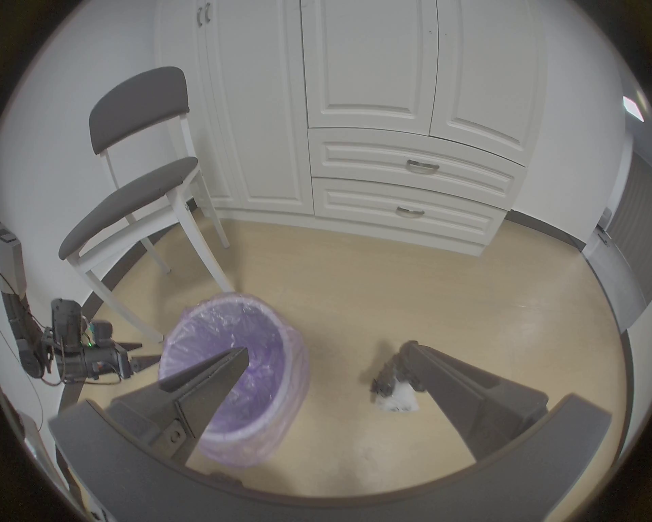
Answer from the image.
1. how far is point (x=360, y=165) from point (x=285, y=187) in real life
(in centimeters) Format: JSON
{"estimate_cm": 33.0}
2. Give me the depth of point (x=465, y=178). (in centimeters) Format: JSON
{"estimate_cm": 47.2}
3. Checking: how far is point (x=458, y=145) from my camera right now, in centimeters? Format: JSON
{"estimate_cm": 41.4}
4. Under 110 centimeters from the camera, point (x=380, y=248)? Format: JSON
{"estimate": true}
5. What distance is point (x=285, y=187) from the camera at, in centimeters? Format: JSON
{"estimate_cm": 71.7}
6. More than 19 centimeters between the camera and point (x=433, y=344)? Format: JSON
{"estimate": true}
